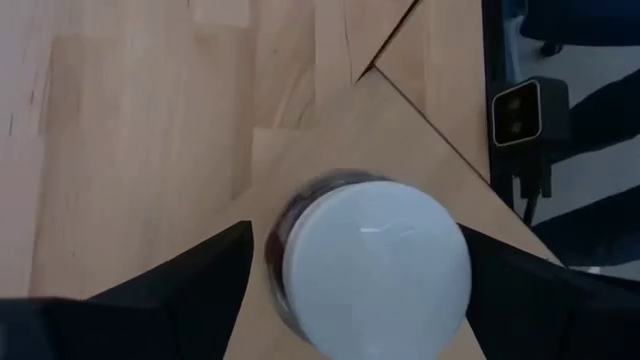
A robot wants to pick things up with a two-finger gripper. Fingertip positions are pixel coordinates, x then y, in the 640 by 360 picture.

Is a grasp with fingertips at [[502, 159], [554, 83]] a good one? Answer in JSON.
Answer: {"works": true}

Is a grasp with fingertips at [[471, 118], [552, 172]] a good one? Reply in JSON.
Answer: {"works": false, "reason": "slips"}

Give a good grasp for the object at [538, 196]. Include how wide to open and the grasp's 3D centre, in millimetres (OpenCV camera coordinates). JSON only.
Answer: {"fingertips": [[503, 89], [581, 139]], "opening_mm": 78, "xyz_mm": [171, -52, 248]}

